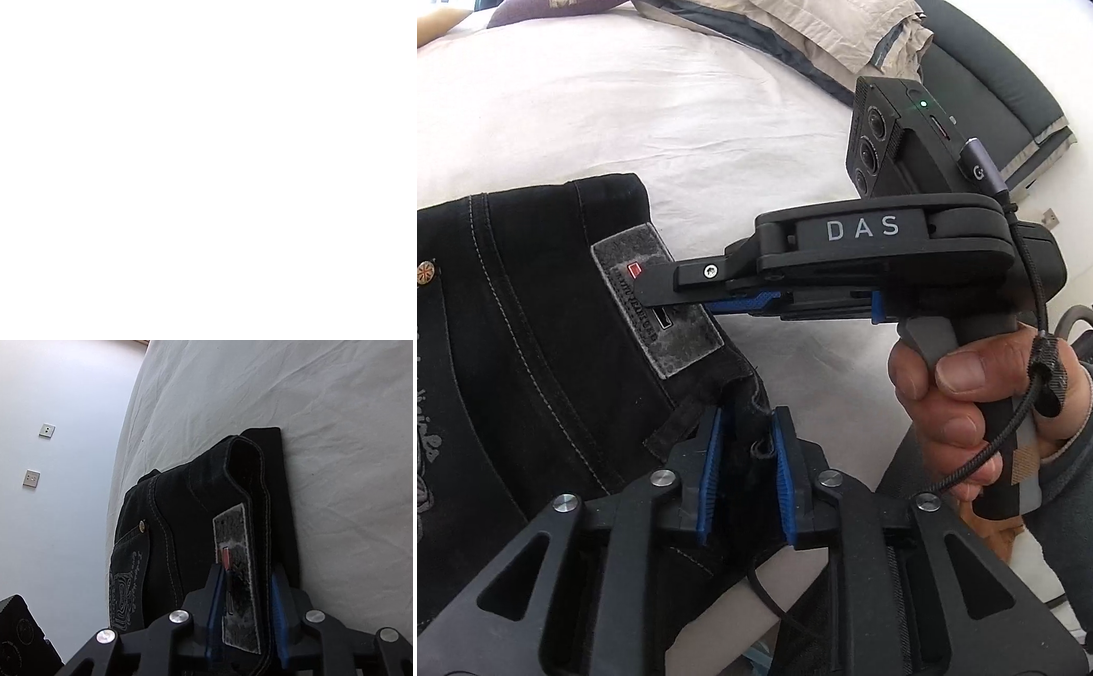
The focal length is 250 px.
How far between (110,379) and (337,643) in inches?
83.84

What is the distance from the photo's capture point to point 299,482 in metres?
0.133

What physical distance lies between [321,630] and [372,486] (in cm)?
6.9

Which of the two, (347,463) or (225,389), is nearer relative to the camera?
(347,463)

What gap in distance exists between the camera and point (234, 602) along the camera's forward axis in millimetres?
123

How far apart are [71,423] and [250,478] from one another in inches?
64.50

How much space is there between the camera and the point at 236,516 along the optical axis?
0.133 m

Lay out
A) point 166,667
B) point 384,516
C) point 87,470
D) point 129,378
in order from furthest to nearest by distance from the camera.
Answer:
point 129,378 > point 87,470 > point 384,516 > point 166,667

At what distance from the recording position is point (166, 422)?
0.371m

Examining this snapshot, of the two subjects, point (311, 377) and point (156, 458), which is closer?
point (311, 377)

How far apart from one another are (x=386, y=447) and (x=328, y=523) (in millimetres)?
48

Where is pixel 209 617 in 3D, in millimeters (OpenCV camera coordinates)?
(0, 39, 82)

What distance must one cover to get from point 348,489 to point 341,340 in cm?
10.5

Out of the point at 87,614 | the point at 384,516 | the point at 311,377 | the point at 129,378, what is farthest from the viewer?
the point at 129,378

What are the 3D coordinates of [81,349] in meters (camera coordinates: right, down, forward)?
(-1.142, -1.324, 1.621)

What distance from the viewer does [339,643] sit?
0.197ft

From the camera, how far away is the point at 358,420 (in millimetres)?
105

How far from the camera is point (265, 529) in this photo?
0.123 m

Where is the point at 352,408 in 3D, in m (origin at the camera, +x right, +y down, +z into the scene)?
(0.077, -0.054, 0.109)

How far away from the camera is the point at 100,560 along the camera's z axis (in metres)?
1.227

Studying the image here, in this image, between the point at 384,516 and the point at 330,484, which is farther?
the point at 330,484

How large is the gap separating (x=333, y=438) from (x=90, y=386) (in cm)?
194.1

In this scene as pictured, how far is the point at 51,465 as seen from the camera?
123.6 centimetres
